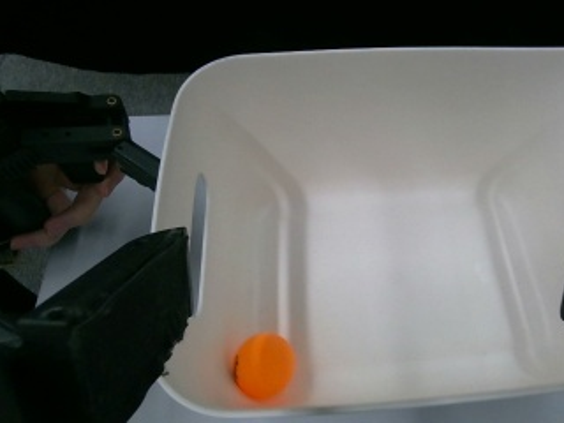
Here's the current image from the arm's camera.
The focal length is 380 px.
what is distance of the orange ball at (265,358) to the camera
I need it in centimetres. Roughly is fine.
25 centimetres

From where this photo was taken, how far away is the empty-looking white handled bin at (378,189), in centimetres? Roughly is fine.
33 centimetres

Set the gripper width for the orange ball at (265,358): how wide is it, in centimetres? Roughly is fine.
4 centimetres

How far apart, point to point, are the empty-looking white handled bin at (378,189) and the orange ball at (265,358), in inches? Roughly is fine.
7 inches

